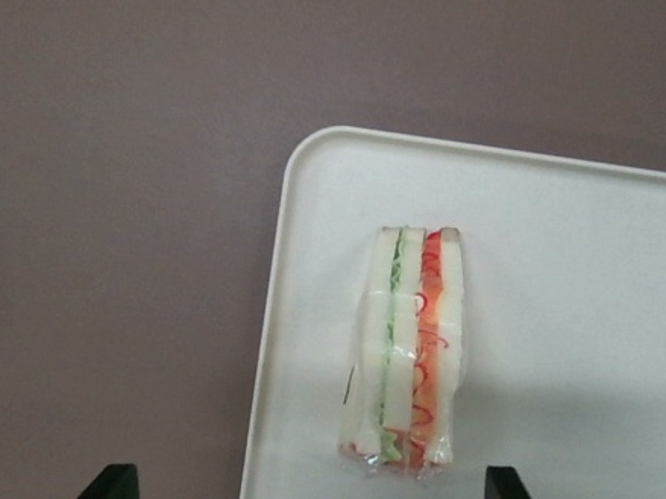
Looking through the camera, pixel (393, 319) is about 28.9 cm away.
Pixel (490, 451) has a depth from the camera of 34.5 cm.
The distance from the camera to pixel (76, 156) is 37.2 cm.
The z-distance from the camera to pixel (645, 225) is 34.0 cm.
